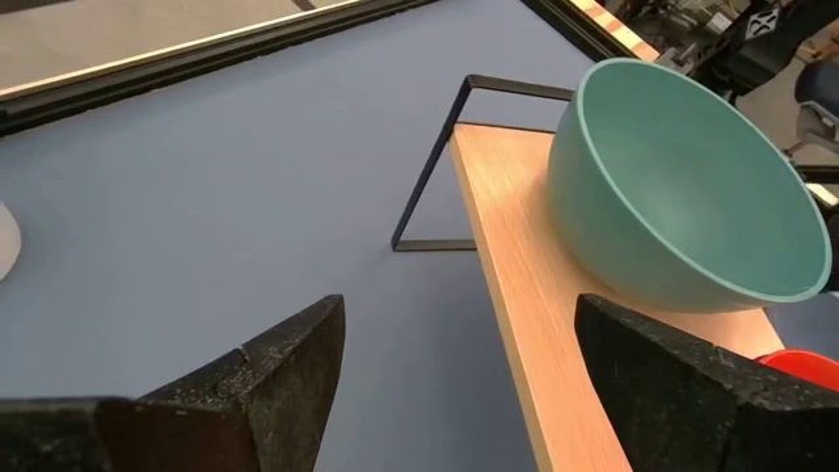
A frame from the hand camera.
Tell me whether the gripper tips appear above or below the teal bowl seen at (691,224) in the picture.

In the picture, the gripper tips are below the teal bowl seen at (691,224).

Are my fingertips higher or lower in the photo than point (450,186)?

In the photo, the fingertips appear lower than point (450,186).

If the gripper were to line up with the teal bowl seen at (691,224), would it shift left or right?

To line up with the teal bowl seen at (691,224), the gripper must shift right.

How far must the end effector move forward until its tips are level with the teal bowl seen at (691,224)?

Looking down the gripper's axis, the fingertips are behind the teal bowl seen at (691,224) by 0.161 metres.

